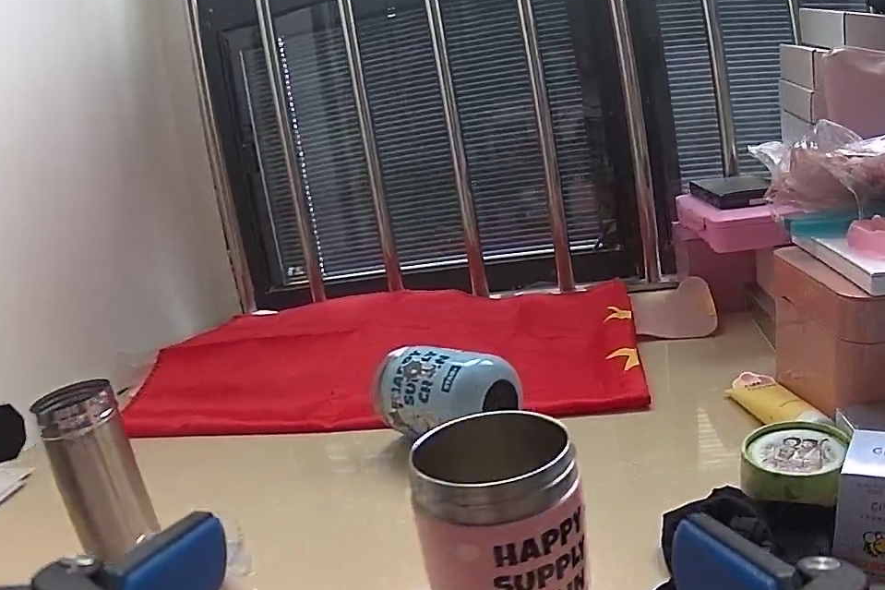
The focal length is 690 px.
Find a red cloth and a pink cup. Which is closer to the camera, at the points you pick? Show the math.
Red cloth: at (293, 372), depth ≈ 80.1 cm
Pink cup: at (477, 497), depth ≈ 28.8 cm
Comparison: 28.8 < 80.1
Closer: pink cup
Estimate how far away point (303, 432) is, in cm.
68.8
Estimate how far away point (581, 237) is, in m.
1.059
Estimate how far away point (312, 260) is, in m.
1.079
